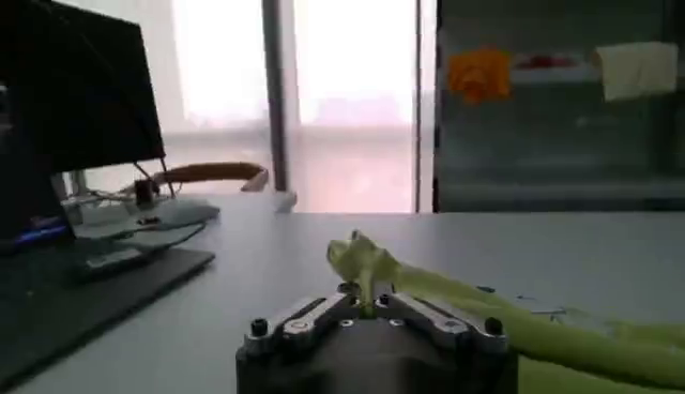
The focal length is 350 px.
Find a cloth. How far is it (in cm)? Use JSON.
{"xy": [638, 63], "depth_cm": 102.1}
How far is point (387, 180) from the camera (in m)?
1.780
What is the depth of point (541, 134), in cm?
144.2
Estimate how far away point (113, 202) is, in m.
0.682
